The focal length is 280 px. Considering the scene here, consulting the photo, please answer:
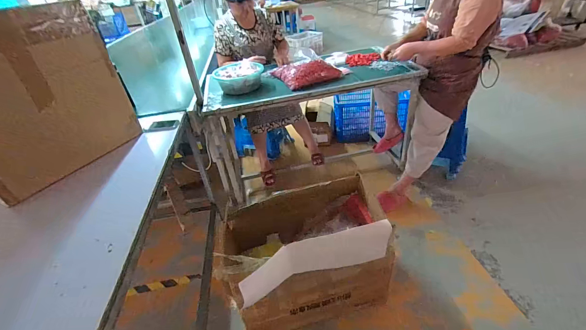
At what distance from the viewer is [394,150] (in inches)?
84.03

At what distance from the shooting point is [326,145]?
2623mm

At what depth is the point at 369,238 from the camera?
99.2 cm

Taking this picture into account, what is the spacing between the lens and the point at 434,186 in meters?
1.946

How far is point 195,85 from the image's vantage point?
1.539m

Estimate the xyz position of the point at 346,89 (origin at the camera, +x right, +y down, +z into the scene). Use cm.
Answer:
(29.1, -41.2, 155.3)

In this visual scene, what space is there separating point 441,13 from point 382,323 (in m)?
1.583

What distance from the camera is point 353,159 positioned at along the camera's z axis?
7.626 ft

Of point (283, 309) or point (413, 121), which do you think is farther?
point (413, 121)

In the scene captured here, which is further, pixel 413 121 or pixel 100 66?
pixel 413 121

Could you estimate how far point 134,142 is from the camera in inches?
50.35

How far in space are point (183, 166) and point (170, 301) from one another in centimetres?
84.8

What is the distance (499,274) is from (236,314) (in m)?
1.260

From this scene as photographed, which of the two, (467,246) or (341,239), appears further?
(467,246)

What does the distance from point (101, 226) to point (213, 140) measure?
36.46 inches

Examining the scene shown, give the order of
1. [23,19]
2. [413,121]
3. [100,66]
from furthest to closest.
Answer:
[413,121] → [100,66] → [23,19]

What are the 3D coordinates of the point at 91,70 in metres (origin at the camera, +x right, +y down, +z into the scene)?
(-0.787, -0.371, 1.112)

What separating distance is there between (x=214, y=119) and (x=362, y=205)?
89.1cm

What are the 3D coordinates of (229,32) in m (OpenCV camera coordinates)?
(-0.436, -0.908, 1.946)

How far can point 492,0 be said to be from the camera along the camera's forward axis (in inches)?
53.46

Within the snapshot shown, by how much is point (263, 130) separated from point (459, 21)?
128.8cm

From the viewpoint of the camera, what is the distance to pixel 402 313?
1213 millimetres

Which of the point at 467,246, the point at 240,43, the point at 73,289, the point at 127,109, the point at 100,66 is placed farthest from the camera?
the point at 240,43
